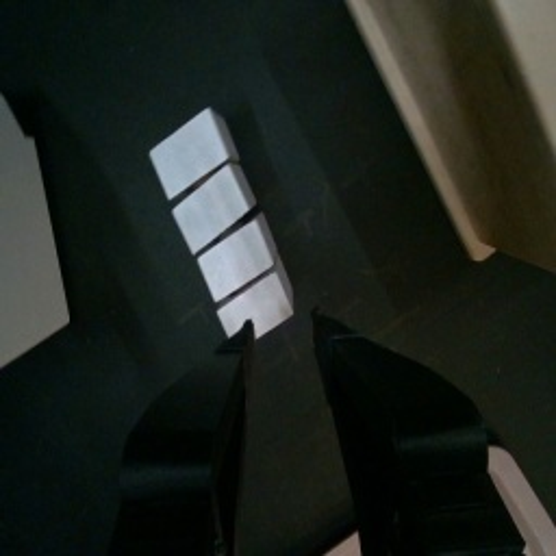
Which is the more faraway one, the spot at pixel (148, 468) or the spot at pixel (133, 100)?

The more distant is the spot at pixel (133, 100).

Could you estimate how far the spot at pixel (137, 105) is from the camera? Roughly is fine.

It's roughly 21 cm from the lens.

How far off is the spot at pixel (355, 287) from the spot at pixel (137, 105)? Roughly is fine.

That's roughly 16 cm.

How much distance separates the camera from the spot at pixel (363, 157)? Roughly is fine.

21 cm, roughly.

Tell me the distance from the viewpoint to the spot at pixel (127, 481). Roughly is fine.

Roughly 7 cm.

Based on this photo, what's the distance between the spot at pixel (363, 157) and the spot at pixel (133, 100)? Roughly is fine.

About 14 cm apart.

